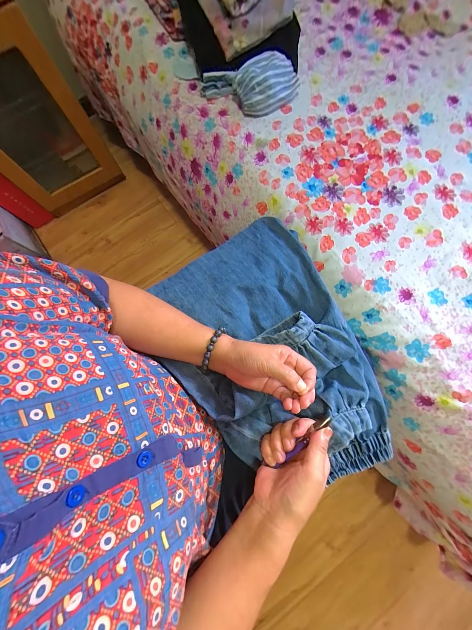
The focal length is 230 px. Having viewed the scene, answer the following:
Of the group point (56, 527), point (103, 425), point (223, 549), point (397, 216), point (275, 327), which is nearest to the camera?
point (56, 527)

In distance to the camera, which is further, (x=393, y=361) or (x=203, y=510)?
(x=393, y=361)

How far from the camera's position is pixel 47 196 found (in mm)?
948

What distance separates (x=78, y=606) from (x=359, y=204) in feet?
1.93

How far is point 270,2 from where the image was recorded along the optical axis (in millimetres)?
398

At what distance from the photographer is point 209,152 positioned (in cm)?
51.7

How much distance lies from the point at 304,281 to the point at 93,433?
1.069 feet

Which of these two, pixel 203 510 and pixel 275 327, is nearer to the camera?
pixel 203 510

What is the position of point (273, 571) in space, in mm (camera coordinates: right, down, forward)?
(38, 255, 228)

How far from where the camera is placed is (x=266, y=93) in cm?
43.4

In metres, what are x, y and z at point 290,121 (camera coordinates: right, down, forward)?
(0.111, -0.392, 0.464)

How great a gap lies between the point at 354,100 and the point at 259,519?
726mm

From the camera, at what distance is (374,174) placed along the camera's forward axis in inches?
17.14

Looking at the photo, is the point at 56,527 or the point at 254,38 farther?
the point at 254,38

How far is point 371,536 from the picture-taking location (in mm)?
735

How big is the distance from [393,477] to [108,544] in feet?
2.33

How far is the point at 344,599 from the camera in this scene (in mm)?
701

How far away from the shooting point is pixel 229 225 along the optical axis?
566 millimetres

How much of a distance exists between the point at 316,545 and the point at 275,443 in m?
0.74

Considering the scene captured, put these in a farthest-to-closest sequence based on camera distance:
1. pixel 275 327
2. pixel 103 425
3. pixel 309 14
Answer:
pixel 309 14 > pixel 275 327 > pixel 103 425

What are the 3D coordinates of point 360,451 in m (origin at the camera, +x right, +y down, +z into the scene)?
(0.183, 0.201, 0.337)

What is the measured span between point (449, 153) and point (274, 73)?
0.36 meters

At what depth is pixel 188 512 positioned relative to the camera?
8.86 inches
